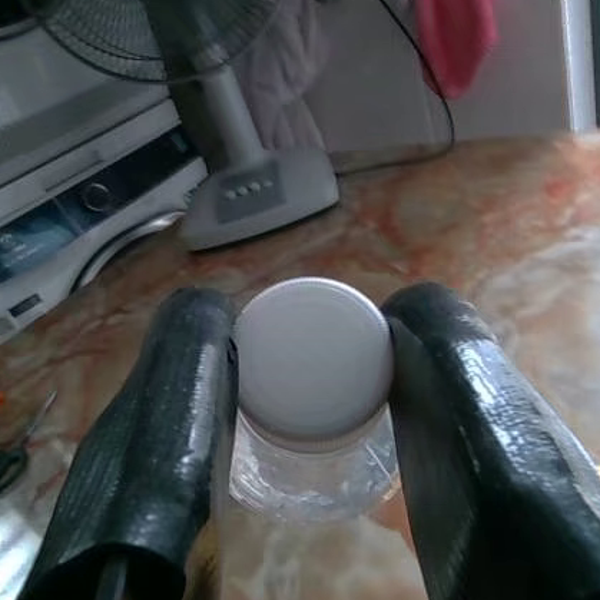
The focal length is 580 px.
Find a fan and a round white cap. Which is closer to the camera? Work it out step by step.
Fan: pixel (146, 12), depth ≈ 71.8 cm
Round white cap: pixel (312, 338), depth ≈ 9.5 cm
Comparison: 9.5 < 71.8
Closer: round white cap
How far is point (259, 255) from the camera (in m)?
0.734
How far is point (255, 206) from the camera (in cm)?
77.7
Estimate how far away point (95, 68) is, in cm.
71.9
